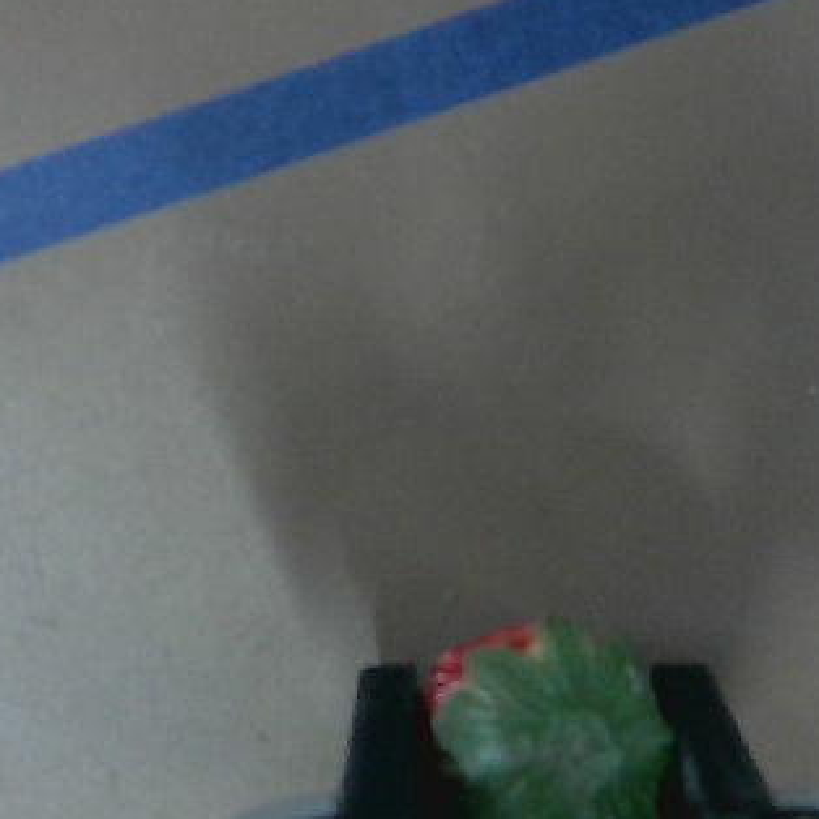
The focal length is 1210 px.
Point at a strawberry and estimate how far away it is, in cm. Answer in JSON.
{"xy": [551, 739], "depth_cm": 13.0}
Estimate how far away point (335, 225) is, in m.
0.147
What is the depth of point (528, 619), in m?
0.162
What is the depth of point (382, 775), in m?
0.129
